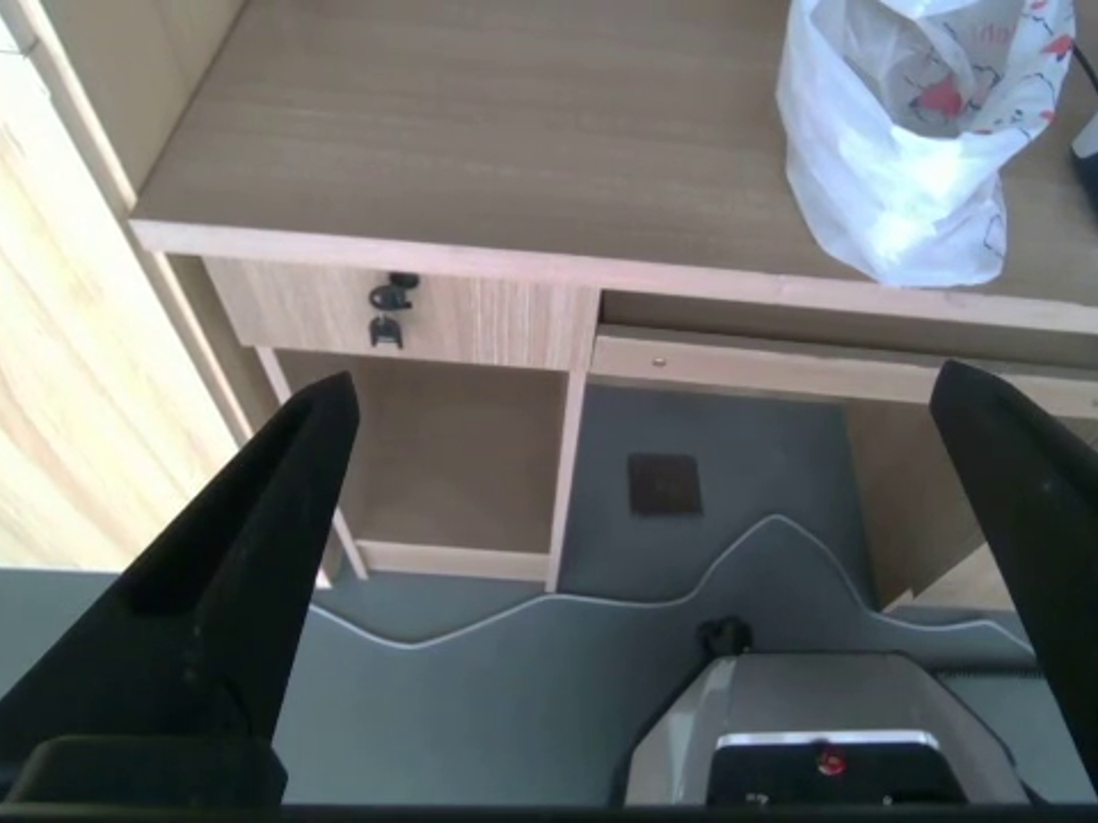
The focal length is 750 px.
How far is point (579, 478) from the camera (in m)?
1.235
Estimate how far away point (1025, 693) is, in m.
1.098
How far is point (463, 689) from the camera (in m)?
1.045
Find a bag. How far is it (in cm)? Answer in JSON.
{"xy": [920, 78], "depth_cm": 65.3}
